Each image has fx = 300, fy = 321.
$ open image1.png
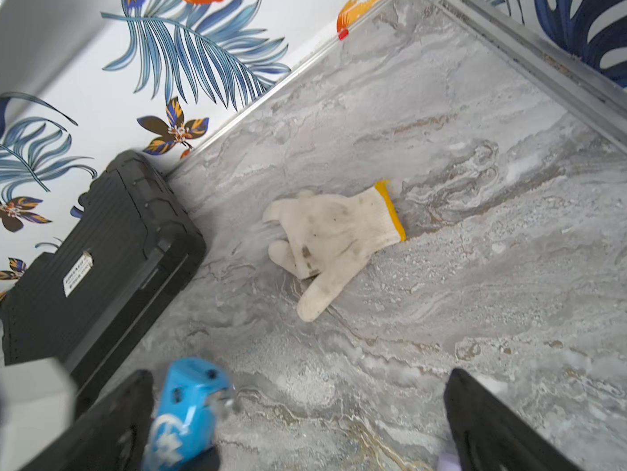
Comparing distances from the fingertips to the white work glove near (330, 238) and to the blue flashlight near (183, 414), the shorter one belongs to the blue flashlight.
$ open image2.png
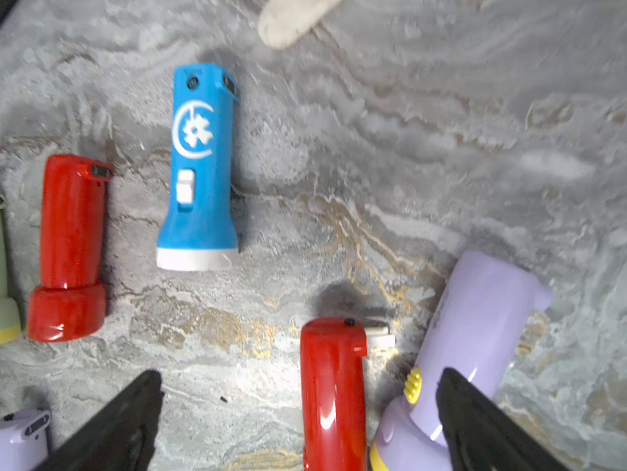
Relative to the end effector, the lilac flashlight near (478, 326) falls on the right.
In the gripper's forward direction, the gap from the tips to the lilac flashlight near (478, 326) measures forty-five millimetres.
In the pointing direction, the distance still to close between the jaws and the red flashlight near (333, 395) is forty-three millimetres.
